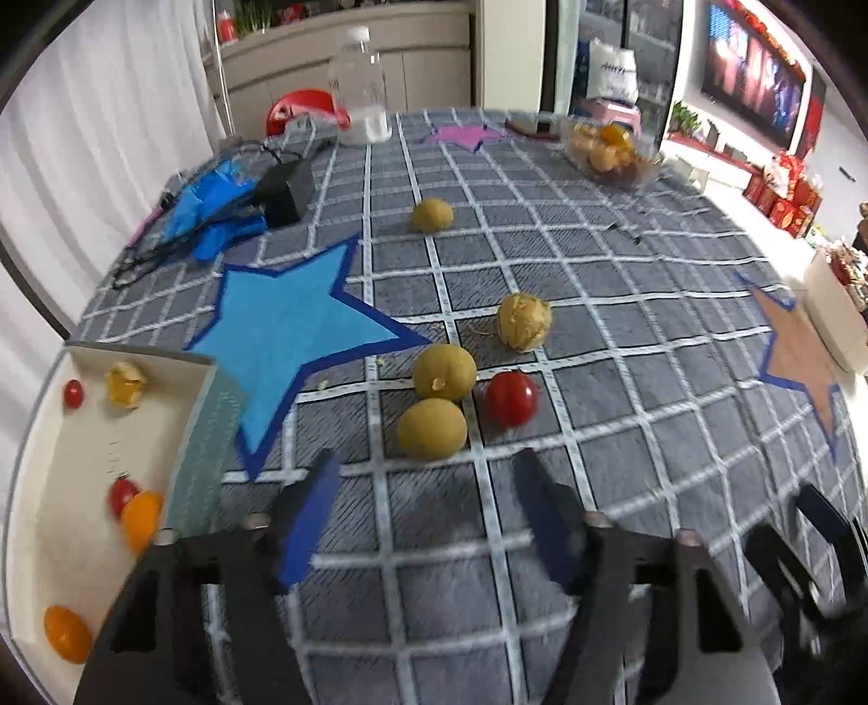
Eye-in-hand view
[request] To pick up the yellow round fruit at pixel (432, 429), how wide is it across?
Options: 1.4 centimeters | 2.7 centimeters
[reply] 2.7 centimeters
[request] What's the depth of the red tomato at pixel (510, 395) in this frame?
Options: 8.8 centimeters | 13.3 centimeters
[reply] 13.3 centimeters
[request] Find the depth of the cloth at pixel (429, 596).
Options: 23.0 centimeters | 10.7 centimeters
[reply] 10.7 centimeters
